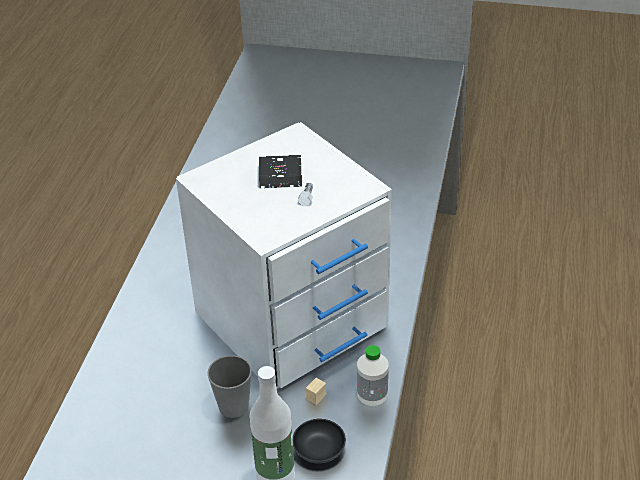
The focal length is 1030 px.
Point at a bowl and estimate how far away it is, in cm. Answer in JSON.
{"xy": [319, 440], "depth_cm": 206.7}
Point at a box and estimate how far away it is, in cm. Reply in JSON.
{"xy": [280, 171], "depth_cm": 206.9}
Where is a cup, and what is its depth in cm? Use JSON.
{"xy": [229, 377], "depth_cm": 213.7}
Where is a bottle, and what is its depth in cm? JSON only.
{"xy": [271, 431], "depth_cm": 186.0}
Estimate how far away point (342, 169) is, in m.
2.116
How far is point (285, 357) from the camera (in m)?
2.116
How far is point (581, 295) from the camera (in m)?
3.239
